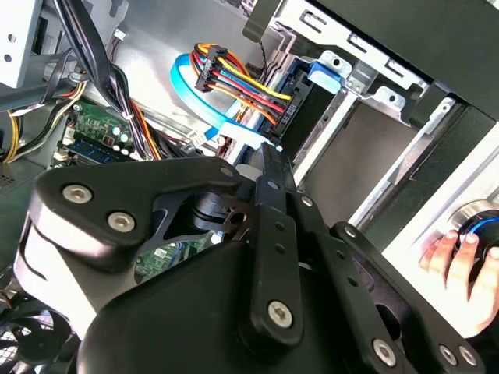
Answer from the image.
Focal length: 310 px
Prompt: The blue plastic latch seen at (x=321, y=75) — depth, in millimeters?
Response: 153

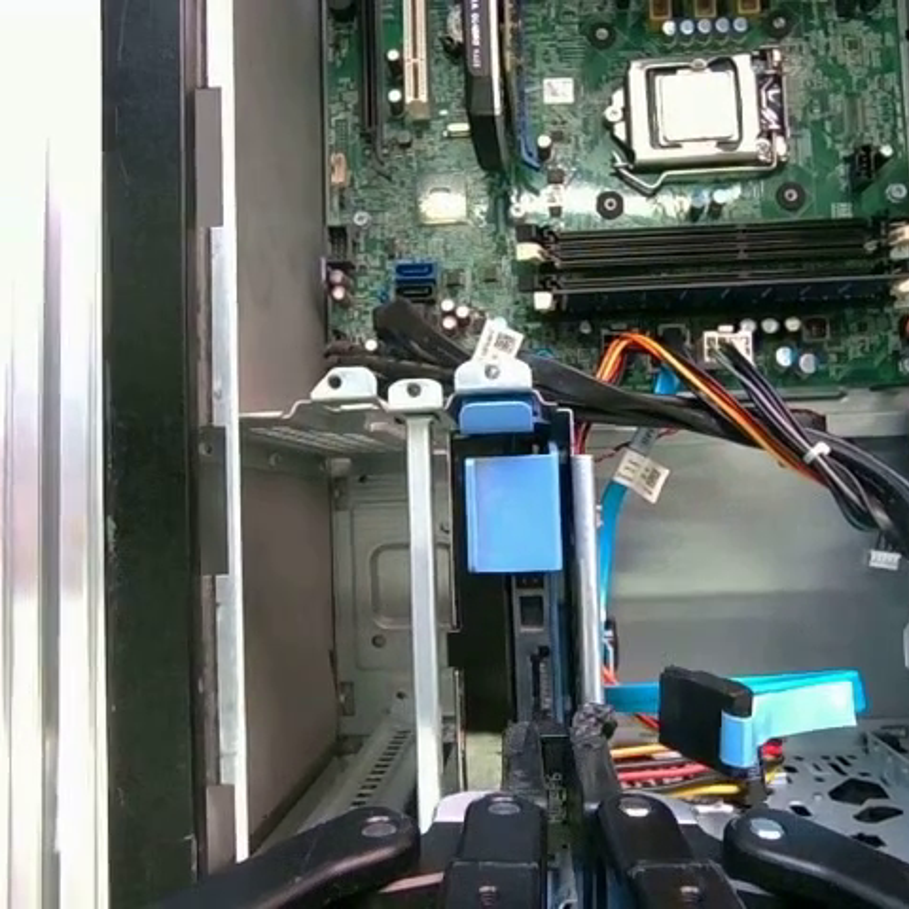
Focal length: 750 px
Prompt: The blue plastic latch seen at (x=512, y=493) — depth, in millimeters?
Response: 170

